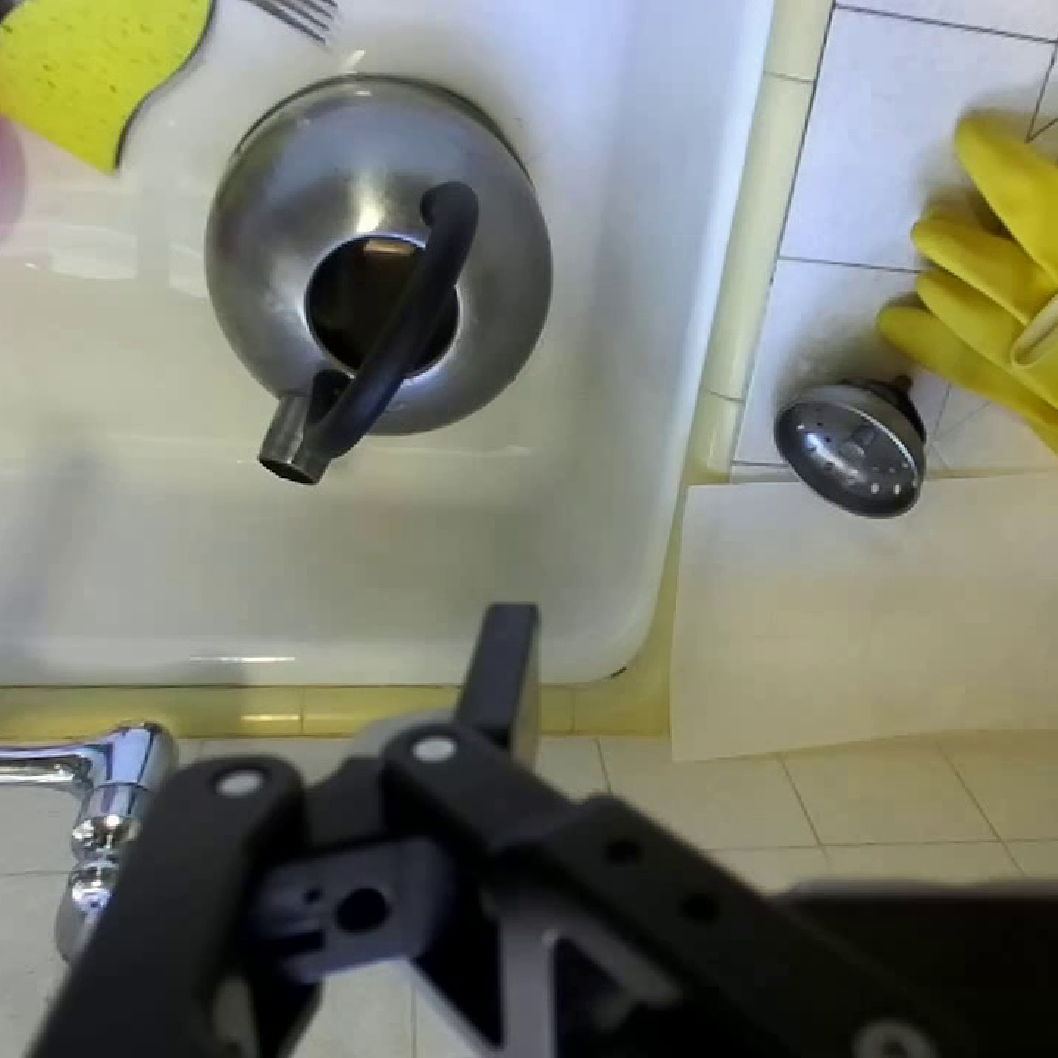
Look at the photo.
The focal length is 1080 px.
### Exceeds 80 millimeters in width: the steel kettle? (Y/N)
Y

### Estimate depth: the white sheet. Give it in mm. No need to be exact. Digits only.
639

### Looking at this photo, what's the depth of the metal strainer in mm? No need to be exact. Digits only.
540

### Estimate depth: the yellow sponge. Give it in mm. No need to be exact. Digits only.
554

### I'm wondering whether the metal strainer is less wide than 200 millimeters. (Y/N)
Y

